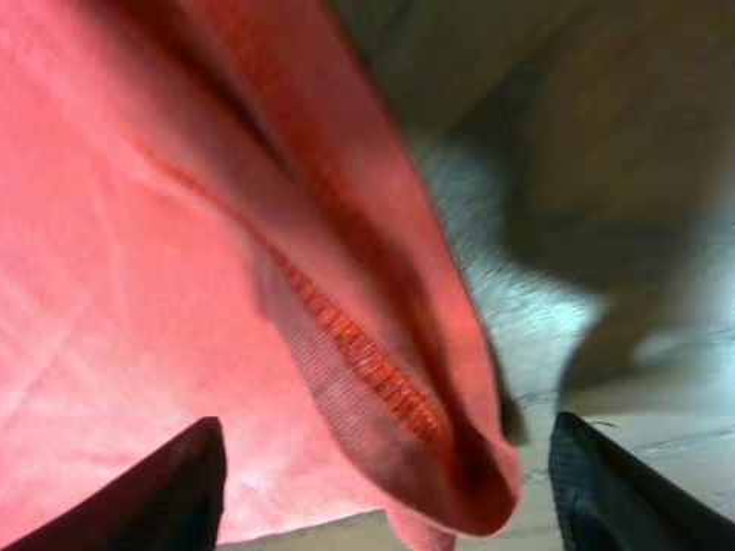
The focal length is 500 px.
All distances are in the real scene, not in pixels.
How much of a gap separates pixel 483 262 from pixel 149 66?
0.231ft

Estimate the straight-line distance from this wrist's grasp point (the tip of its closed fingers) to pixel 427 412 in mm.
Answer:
16

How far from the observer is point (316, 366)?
0.368 feet

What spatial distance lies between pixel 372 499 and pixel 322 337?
6.1 cm

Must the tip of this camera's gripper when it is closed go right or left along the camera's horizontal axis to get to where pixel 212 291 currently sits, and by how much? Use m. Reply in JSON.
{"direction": "left", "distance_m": 0.040}

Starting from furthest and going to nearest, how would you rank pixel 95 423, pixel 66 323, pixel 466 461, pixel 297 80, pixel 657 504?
1. pixel 95 423
2. pixel 66 323
3. pixel 466 461
4. pixel 297 80
5. pixel 657 504

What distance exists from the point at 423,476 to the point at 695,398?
0.192 ft

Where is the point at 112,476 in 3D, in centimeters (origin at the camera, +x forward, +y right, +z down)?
(20.3, -10.3, 8.1)

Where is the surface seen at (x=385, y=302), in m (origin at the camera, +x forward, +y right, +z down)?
(0.098, 0.004, 0.005)

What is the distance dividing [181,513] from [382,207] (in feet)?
0.195

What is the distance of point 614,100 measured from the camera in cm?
6.9

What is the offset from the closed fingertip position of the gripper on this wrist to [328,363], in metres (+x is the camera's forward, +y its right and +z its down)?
(0.015, -0.012, -0.015)

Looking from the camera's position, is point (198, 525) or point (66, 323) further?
point (66, 323)

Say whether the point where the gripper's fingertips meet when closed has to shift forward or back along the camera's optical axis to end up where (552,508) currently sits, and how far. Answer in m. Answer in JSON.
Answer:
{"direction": "forward", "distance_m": 0.021}

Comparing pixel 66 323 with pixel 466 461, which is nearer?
pixel 466 461

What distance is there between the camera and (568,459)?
0.278 ft

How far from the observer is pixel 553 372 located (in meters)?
0.096

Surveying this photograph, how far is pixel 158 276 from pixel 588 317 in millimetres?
100

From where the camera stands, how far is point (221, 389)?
14.2 cm

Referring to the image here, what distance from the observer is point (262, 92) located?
0.286 ft

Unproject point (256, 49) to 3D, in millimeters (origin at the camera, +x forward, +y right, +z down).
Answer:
(84, -19, -38)

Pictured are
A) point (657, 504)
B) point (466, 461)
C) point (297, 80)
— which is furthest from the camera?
point (466, 461)

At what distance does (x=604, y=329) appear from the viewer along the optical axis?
0.087 metres

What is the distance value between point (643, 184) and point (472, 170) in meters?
0.026

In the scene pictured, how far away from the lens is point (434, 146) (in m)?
0.082

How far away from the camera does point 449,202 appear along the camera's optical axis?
0.086 meters
